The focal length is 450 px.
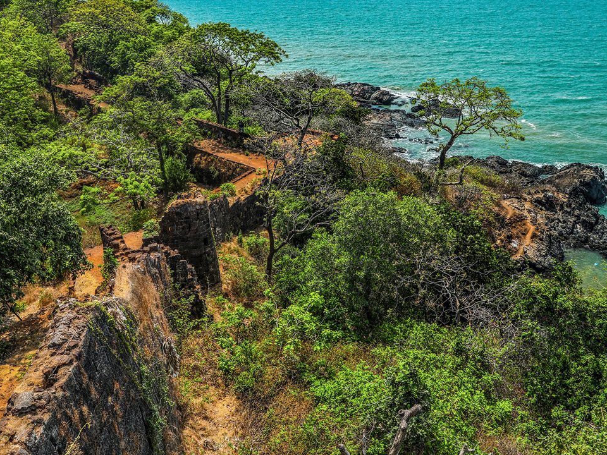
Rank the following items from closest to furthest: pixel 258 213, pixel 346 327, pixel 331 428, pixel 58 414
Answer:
pixel 58 414
pixel 331 428
pixel 346 327
pixel 258 213

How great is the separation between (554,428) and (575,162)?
36.8 metres

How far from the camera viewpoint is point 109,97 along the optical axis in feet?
120

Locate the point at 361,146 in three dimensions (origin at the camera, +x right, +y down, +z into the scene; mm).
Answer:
(4299, -6067, 34087)

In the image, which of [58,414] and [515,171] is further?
[515,171]

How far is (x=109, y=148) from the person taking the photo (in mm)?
29411

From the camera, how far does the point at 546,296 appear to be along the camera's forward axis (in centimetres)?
1727

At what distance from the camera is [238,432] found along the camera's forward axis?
508 inches

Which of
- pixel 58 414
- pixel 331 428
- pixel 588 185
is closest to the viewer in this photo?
pixel 58 414

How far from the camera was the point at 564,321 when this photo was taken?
16.2 metres

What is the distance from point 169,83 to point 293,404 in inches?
1390

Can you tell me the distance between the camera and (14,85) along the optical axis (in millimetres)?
30372

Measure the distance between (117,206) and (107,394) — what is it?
21241 mm

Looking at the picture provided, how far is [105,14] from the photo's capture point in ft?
177

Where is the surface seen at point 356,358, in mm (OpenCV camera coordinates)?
(1881, 4700, 16346)

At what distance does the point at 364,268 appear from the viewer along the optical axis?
1821 cm

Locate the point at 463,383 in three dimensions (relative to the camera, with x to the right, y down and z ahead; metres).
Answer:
(4.98, 4.88, 14.40)

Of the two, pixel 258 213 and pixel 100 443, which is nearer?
pixel 100 443

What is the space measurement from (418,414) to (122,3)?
220 feet

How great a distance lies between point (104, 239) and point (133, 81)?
23.6 metres

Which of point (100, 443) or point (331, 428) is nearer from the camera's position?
point (100, 443)

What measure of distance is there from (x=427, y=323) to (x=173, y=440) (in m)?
11.6

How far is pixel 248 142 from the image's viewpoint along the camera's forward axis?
3137 cm
